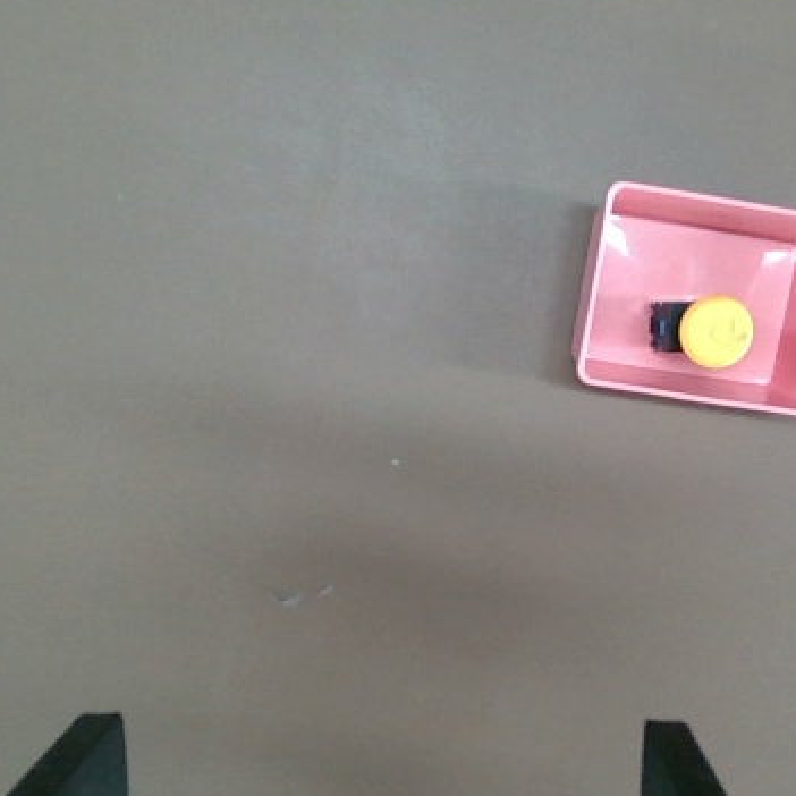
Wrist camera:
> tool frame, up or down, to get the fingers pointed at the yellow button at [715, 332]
up
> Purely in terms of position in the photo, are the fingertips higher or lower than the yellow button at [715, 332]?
lower
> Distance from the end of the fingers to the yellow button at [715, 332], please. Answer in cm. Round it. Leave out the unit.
35
